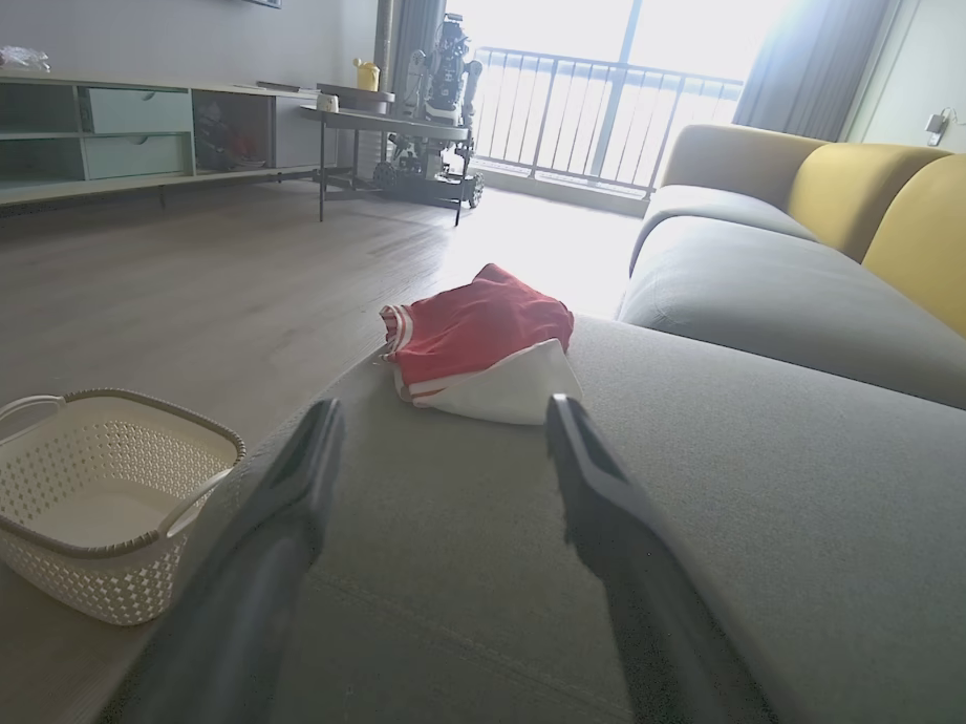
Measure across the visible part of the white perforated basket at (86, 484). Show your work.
Real span ~ 25.9 cm
Opposite edges: (28, 579), (141, 395)
Span in pixels = sqrt((141 - 28)**2 + (579 - 395)**2) = 216 px
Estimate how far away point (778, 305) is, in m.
0.805
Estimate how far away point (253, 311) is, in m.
1.453
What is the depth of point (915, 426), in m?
0.438
